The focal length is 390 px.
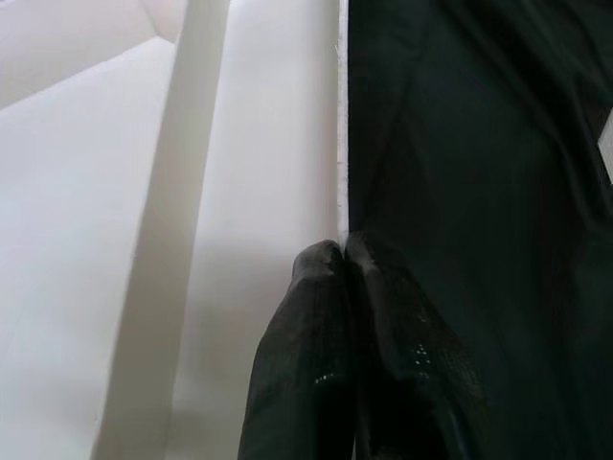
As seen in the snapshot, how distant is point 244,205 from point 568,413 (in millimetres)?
153

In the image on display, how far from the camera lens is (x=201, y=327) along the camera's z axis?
0.144m

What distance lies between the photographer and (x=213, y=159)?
181mm

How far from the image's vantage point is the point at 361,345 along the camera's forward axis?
0.218 feet

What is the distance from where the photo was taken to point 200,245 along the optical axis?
0.528 feet

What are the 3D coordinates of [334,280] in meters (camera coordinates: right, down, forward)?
(0.005, 0.010, 0.073)

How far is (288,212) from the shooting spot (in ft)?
0.530

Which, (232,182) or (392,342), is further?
(232,182)

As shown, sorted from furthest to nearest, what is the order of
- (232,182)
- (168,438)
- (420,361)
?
(232,182), (168,438), (420,361)

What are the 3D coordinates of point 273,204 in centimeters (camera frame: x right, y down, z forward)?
(-1.5, -1.1, 16.4)

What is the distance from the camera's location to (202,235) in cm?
16.3

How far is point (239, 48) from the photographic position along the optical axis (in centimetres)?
20.8

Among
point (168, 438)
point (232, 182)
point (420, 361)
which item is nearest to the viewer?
point (420, 361)

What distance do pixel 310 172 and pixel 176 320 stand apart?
0.266 ft

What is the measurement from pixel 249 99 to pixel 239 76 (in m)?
0.018

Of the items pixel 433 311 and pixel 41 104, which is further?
pixel 41 104

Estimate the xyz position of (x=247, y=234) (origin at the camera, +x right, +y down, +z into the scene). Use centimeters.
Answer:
(-2.5, 0.2, 16.0)

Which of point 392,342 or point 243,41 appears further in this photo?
point 243,41

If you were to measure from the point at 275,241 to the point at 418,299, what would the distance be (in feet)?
0.318

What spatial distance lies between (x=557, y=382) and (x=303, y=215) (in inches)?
4.80

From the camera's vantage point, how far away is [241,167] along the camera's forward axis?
176mm

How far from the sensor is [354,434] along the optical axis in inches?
2.53

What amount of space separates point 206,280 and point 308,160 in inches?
2.66
